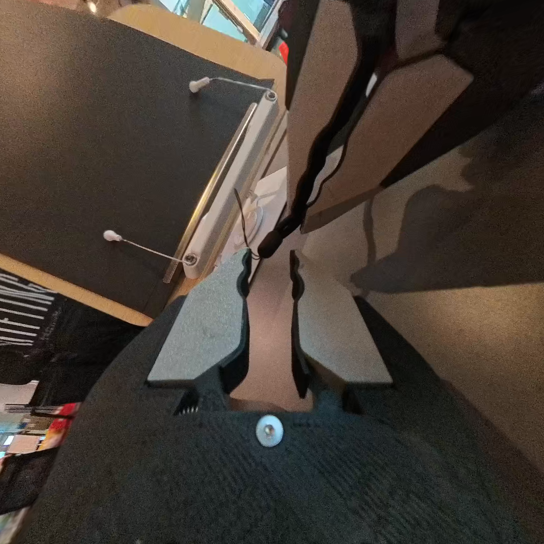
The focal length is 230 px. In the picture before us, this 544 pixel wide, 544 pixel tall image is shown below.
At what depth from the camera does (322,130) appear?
10.8 centimetres

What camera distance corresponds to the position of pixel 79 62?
0.261 meters

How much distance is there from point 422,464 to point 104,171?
12.35 inches

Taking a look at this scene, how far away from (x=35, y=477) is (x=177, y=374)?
2.658m

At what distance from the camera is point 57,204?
0.755 feet

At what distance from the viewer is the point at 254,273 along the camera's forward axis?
30.6cm

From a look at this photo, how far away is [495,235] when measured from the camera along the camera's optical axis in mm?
113

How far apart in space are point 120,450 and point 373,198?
20.8 centimetres

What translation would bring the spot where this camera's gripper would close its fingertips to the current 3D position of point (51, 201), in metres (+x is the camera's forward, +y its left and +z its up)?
(0.078, 0.222, 0.056)

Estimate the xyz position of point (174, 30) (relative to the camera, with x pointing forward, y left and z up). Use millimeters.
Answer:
(269, 115, 284)

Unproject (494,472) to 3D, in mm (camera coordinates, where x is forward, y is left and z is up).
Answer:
(83, -81, -73)

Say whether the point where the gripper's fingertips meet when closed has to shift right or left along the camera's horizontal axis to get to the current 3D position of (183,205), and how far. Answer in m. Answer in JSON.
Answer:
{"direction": "left", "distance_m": 0.090}

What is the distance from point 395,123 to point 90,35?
38.4 centimetres

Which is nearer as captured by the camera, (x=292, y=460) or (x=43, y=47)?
(x=292, y=460)

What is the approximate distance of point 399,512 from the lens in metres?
0.040

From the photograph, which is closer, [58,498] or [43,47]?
[58,498]

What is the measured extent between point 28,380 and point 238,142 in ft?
5.115

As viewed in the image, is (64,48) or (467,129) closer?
(467,129)

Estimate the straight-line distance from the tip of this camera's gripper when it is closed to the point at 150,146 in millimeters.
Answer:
197

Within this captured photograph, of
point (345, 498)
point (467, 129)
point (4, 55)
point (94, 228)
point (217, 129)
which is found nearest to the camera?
point (345, 498)

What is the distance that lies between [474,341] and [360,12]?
0.139m

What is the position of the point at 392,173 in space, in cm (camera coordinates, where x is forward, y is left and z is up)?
(9.5, -5.0, 4.1)

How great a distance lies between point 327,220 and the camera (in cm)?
13.5

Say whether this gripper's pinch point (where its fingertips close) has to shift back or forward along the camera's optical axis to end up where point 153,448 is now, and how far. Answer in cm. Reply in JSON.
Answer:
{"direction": "back", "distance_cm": 10.5}

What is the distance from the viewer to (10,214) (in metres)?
0.228

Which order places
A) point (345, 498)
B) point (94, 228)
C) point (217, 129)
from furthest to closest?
1. point (217, 129)
2. point (94, 228)
3. point (345, 498)

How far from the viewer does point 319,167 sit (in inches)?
5.01
